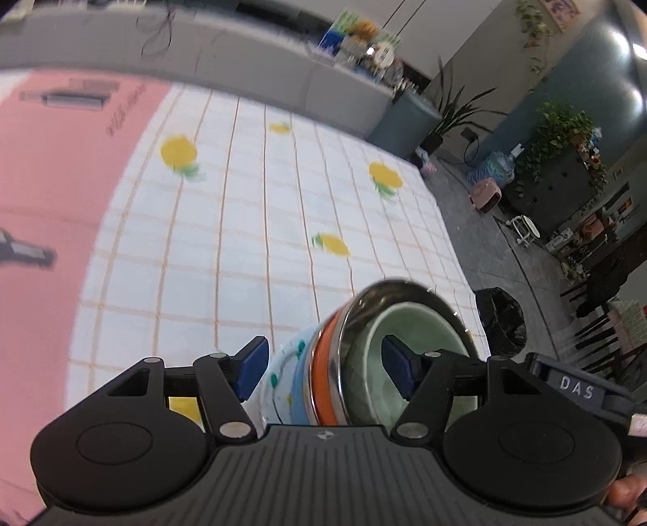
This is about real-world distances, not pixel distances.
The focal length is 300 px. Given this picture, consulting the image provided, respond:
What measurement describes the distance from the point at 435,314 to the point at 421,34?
177.8 cm

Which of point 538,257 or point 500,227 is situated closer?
point 500,227

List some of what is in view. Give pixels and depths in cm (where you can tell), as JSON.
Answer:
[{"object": "lemon-print tabletop", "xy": [243, 227], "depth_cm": 29.6}, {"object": "pink mat", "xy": [53, 170]}]

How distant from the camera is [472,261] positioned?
1.407 meters

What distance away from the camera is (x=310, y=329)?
265 millimetres

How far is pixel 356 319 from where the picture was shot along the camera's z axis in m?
0.152

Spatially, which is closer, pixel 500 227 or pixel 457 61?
pixel 457 61

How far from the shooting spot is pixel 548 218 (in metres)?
2.372

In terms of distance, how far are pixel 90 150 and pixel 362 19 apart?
1516 mm

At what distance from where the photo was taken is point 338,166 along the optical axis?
1.480ft

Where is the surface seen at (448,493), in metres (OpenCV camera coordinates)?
(0.022, 0.040, 0.040)

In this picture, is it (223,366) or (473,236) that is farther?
(473,236)

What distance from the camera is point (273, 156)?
38.5 cm

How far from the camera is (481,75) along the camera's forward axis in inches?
56.77

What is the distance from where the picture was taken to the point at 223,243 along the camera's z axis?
27.3 centimetres

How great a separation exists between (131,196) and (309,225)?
0.656ft

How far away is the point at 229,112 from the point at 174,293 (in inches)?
12.23

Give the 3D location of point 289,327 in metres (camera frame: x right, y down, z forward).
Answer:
(-0.031, 0.050, 0.262)
